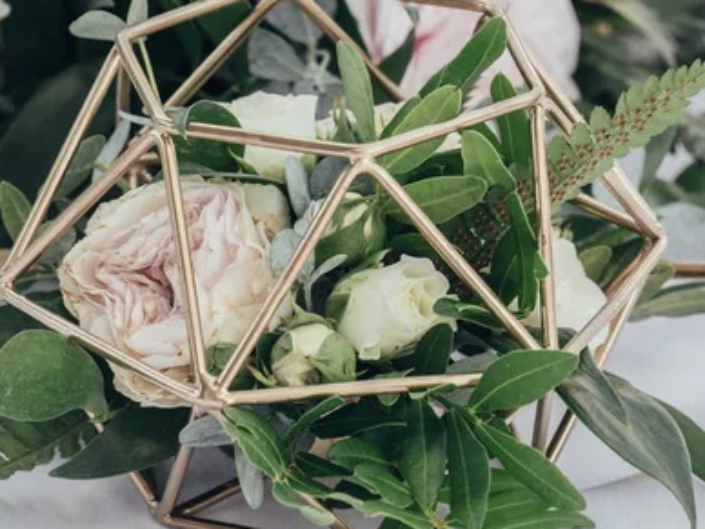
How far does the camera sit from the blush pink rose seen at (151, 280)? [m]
It's about 0.484 meters away.
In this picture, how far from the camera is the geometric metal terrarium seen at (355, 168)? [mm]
It's roughly 448 millimeters from the lens.
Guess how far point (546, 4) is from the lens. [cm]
Close to 67.8 centimeters.
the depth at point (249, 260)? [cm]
Somewhere near 47.4 centimeters.
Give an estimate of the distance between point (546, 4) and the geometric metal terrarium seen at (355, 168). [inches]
It's about 10.2 inches.
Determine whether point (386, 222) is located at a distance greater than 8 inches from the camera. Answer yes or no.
Yes
